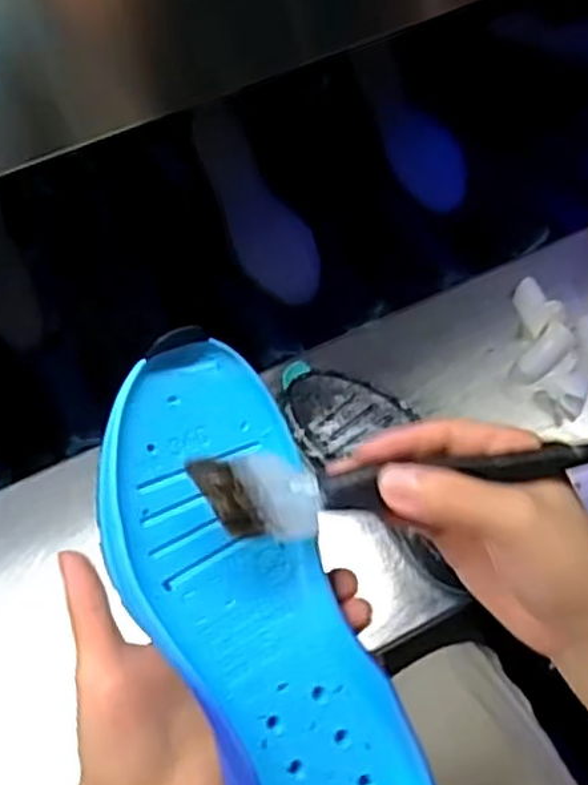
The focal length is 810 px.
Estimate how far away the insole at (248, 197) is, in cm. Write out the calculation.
Endpoints: (206, 106), (305, 304)
True size: about 21.4 cm
Size in the image = sqrt((305 - 206)^2 + (304 - 106)^2) = 221 px
Depth = focal length * true size / size in the image = 810 * 21.4 / 221 = 78.4 cm
